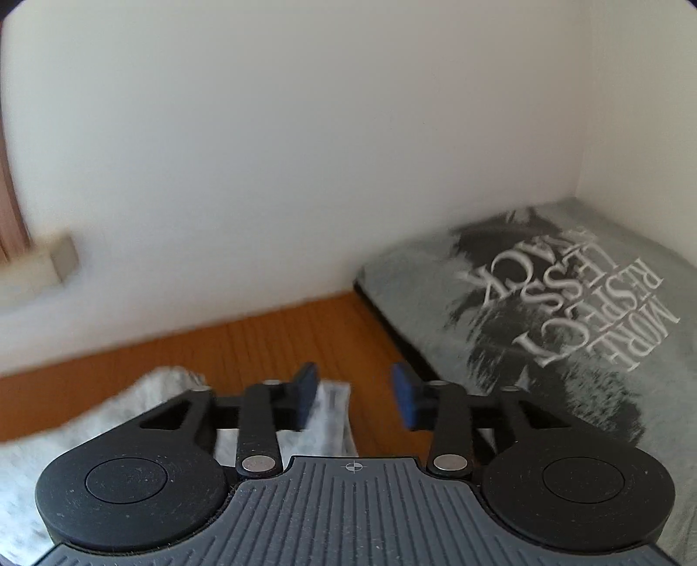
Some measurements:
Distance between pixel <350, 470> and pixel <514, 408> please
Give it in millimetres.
About 47mm.

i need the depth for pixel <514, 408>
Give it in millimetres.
About 75mm.

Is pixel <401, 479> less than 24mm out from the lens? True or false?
False.

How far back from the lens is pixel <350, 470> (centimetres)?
About 5.5cm.

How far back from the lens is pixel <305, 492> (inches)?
About 1.9in.

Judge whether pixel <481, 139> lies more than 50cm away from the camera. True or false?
False.

